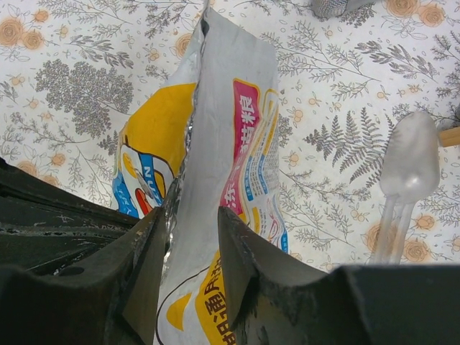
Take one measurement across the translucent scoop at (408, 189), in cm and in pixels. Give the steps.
Actual span: about 18.8 cm
Edges: (401, 258), (417, 112)
Span in pixels = sqrt((417 - 401)^2 + (258 - 112)^2) = 147 px
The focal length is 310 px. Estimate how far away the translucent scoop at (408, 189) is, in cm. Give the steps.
Depth = focal length * actual span / span in pixels = 310 * 18.8 / 147 = 39.6 cm
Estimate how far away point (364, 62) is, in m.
0.41
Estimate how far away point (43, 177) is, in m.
0.45
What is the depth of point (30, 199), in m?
0.13
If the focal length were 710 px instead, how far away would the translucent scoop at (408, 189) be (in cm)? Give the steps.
Depth = focal length * actual span / span in pixels = 710 * 18.8 / 147 = 90.8 cm
